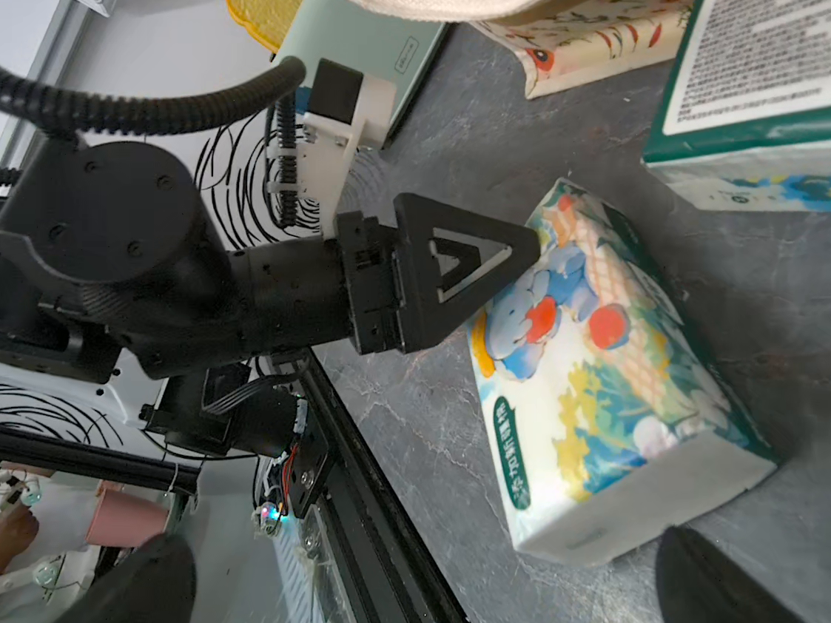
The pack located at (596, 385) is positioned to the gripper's right.
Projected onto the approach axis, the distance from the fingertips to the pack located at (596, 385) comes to 0.09 m.
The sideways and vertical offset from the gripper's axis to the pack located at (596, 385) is 0.06 m to the right and 0.03 m down.
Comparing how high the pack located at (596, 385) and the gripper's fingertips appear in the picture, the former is higher.
